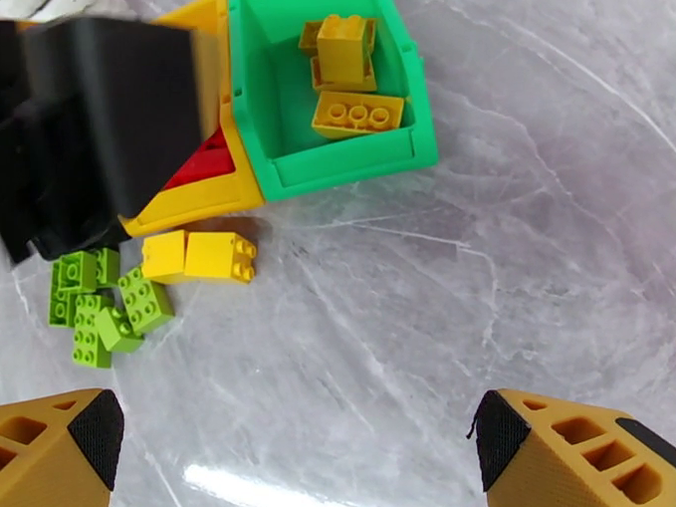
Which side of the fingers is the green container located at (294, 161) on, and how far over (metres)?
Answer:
left 0.003 m
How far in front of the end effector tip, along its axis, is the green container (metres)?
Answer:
0.202 m
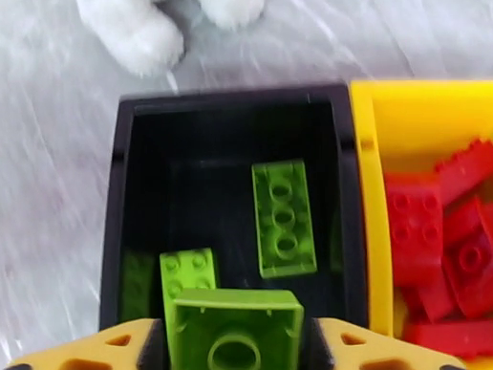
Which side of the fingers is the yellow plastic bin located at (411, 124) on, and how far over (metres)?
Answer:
right 0.099 m
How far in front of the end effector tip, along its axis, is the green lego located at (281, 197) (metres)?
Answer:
0.134 m
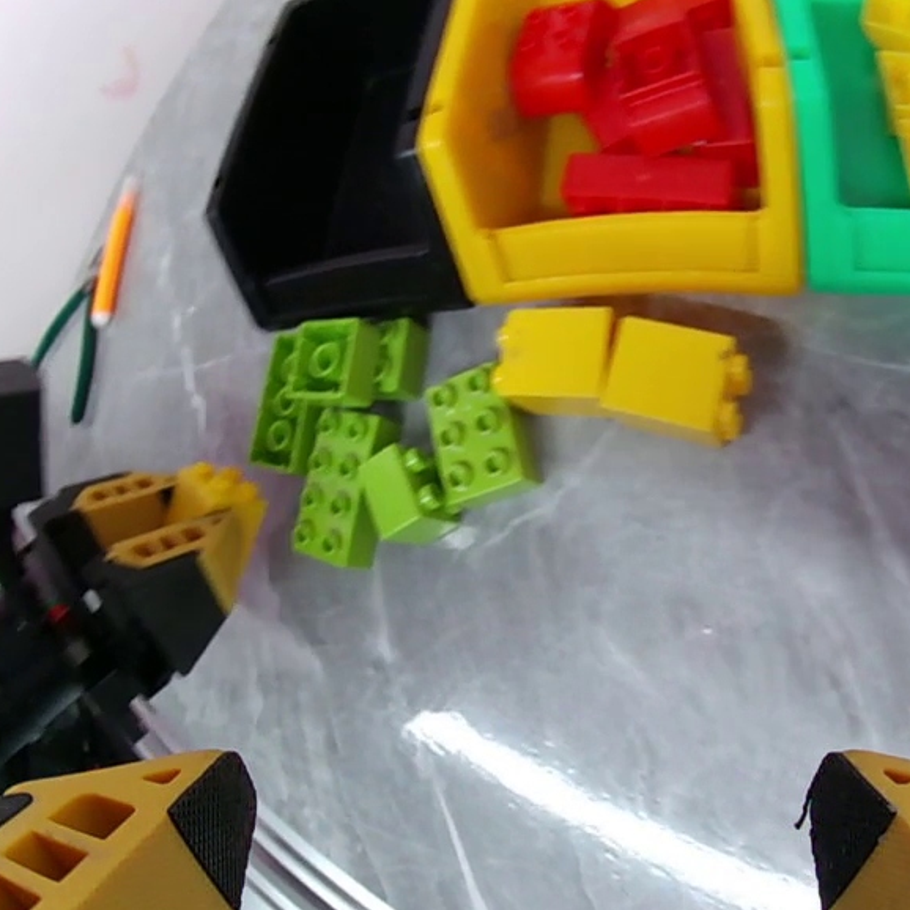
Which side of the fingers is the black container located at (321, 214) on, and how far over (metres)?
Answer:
left 0.107 m
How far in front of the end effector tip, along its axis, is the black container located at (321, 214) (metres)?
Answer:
0.283 m
